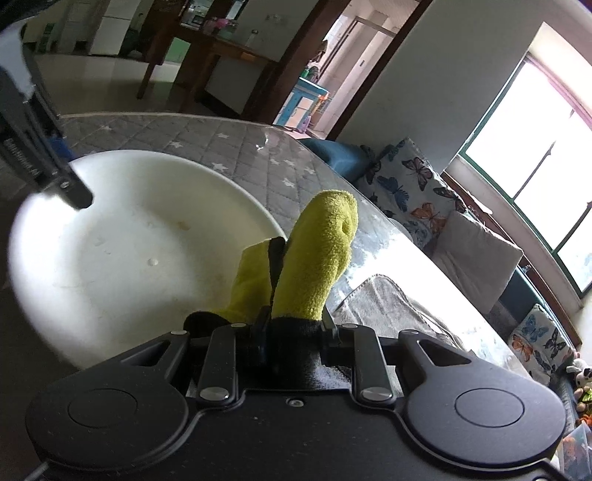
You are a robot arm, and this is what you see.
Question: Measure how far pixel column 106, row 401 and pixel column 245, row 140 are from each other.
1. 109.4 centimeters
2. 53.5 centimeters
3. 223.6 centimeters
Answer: 2

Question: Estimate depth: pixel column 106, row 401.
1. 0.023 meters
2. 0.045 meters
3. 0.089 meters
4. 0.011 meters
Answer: 2

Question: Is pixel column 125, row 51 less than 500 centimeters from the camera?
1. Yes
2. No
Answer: 1

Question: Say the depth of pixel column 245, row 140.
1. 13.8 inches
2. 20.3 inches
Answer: 2

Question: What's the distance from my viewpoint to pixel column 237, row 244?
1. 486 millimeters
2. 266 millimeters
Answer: 2

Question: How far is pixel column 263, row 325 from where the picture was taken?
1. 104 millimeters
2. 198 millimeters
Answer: 1

